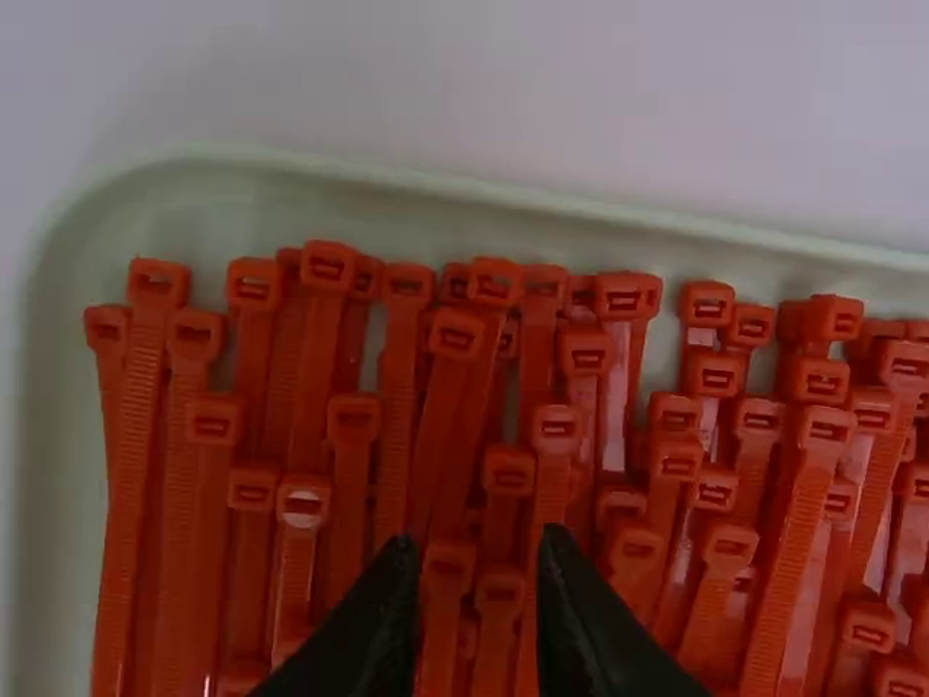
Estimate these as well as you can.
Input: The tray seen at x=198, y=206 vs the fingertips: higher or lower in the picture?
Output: Higher
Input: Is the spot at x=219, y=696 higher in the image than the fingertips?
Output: No
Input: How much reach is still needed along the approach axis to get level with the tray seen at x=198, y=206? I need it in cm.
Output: 3.4 centimetres
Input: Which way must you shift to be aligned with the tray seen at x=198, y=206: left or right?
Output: Left
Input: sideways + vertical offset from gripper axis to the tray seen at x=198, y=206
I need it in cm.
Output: 5.1 centimetres left, then 5.2 centimetres up
